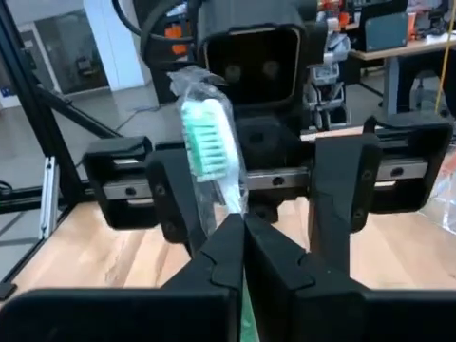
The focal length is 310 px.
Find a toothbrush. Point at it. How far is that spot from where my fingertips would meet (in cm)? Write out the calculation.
Where the fingertips would meet: pixel (241, 226), depth ≈ 10.9 cm
Toothbrush: pixel (208, 133), depth ≈ 12.1 cm
Forward = object depth - fingertip depth = 12.1 - 10.9 = 1.2 cm
Right of the fingertips ≈ -1.2 cm
Down from the fingertips ≈ -3.5 cm
Distance = sqrt(forward^2 + right^2 + down^2) = sqrt(1.2^2 + (-1.2)^2 + (-3.5)^2) = 3.9 cm
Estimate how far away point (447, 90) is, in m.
2.143
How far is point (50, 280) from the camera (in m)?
0.435
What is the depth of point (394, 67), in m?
2.210
